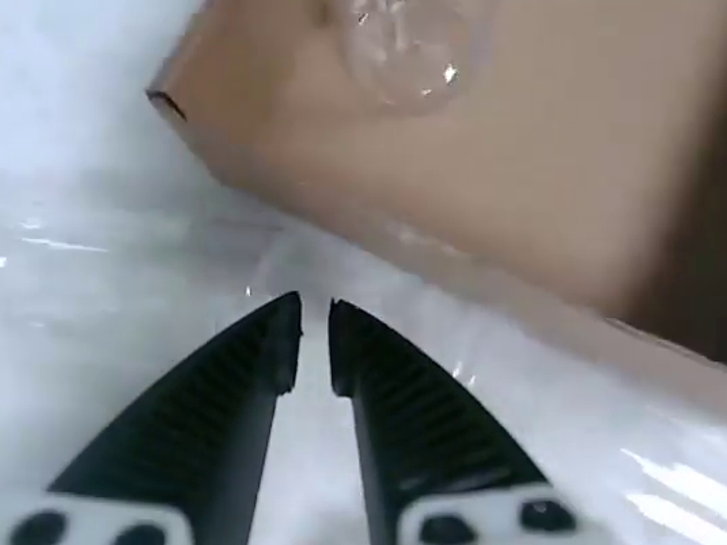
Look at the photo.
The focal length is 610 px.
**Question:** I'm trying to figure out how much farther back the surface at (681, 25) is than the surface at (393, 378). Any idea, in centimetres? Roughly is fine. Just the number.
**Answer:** 8

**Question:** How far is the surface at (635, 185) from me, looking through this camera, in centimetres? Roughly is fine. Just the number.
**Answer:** 18

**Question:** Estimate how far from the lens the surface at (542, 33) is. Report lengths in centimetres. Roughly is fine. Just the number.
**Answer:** 20

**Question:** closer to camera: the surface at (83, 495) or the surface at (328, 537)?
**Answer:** surface at (83, 495)

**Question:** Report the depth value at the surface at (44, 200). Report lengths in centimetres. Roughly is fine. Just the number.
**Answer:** 19

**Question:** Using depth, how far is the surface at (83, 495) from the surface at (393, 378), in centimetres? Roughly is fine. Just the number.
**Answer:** 5

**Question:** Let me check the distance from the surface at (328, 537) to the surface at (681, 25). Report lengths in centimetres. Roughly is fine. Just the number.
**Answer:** 19

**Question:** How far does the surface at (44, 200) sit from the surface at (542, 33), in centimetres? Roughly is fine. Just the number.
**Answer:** 17

